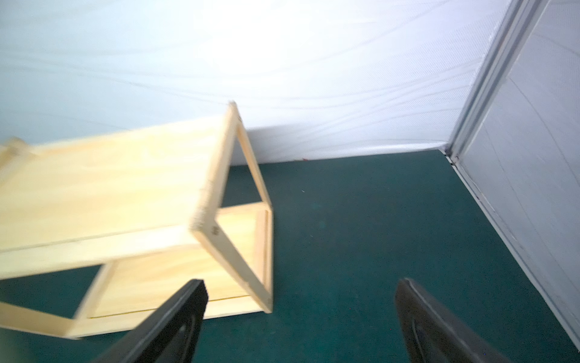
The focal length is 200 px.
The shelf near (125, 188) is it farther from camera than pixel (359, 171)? no
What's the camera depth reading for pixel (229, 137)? About 24.6 centimetres from the camera.
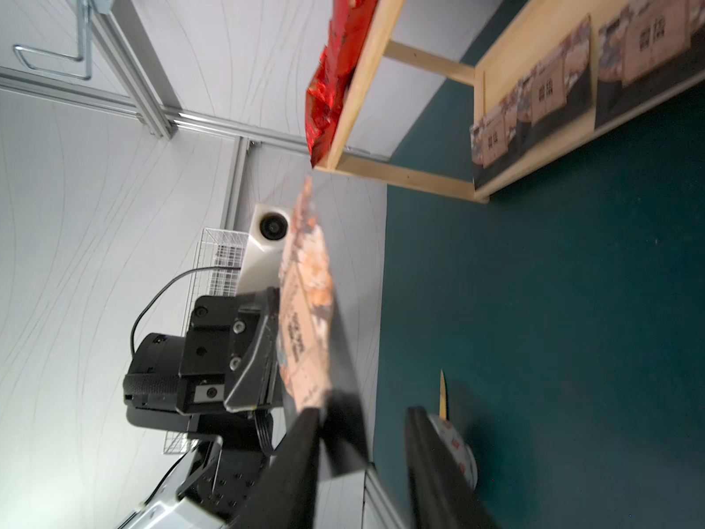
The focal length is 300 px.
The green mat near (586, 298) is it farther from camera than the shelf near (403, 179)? no
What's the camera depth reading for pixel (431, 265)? About 49.1 centimetres from the camera.
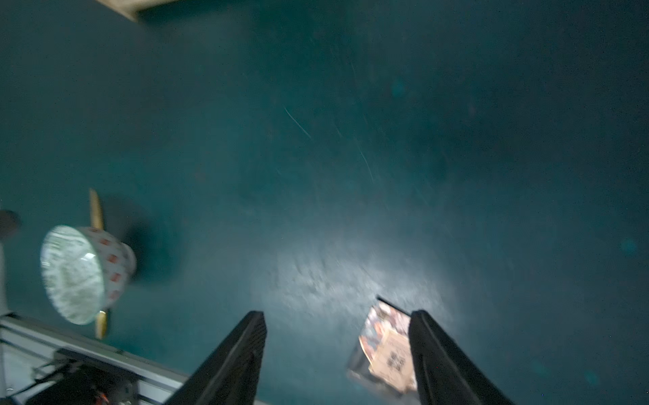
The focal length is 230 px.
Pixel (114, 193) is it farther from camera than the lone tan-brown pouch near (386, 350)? yes
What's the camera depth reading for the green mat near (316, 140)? About 24.2 centimetres from the camera.
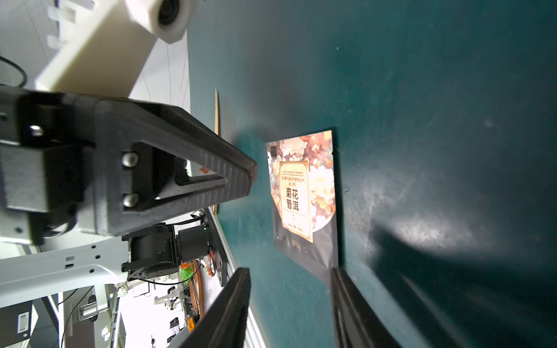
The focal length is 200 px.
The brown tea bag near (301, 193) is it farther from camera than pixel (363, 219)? yes
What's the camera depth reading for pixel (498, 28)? About 5.8 centimetres from the camera.
